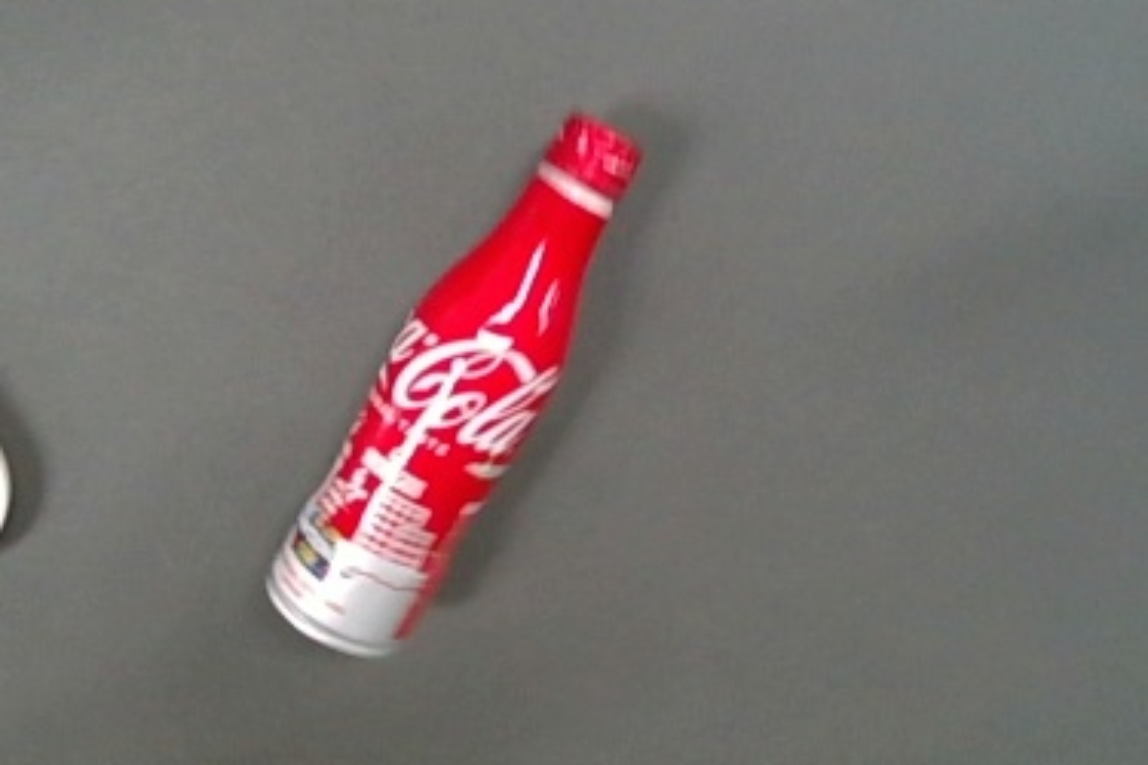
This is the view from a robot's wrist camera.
Teleop here, how wide is the bottle at (466,380) so I can set the jaws in metres? Leave out the unit.
Answer:
0.050
Measure longest side of the bottle at (466,380). Measure in metres. Leave out the unit.
Answer:
0.187
